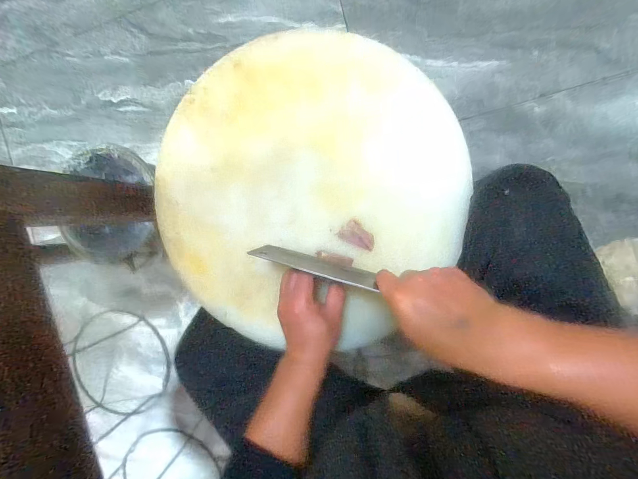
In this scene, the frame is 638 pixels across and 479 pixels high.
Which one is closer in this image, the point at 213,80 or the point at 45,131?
the point at 213,80

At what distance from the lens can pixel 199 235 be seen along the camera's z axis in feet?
1.567

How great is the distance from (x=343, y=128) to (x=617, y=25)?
3.384 ft

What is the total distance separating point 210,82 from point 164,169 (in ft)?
0.510

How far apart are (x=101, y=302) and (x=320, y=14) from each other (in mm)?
1283

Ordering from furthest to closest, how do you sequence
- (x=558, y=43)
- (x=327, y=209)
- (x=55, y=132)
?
(x=55, y=132) > (x=558, y=43) > (x=327, y=209)

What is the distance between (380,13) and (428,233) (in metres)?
0.824

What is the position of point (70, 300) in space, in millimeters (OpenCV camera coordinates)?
(-1003, 247, 1219)

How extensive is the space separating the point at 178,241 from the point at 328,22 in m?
0.862

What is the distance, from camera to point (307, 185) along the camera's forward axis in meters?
0.472

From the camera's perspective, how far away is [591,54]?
89.7 centimetres

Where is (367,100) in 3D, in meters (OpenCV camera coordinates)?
(0.074, -0.211, 0.459)

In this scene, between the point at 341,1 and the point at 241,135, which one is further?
the point at 341,1

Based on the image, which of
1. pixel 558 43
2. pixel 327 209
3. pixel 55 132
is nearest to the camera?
pixel 327 209

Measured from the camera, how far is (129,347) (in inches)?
45.71

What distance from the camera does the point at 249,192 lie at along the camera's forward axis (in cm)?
48.4

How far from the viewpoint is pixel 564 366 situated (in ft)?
0.788

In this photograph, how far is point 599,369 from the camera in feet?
0.755

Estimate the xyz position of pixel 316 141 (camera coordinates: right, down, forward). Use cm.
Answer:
(-0.4, -15.2, 47.1)

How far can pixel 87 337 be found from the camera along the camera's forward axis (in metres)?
1.183

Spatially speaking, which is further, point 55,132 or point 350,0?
point 55,132

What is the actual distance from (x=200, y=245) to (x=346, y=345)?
0.899 feet

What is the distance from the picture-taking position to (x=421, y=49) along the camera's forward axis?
0.931 m
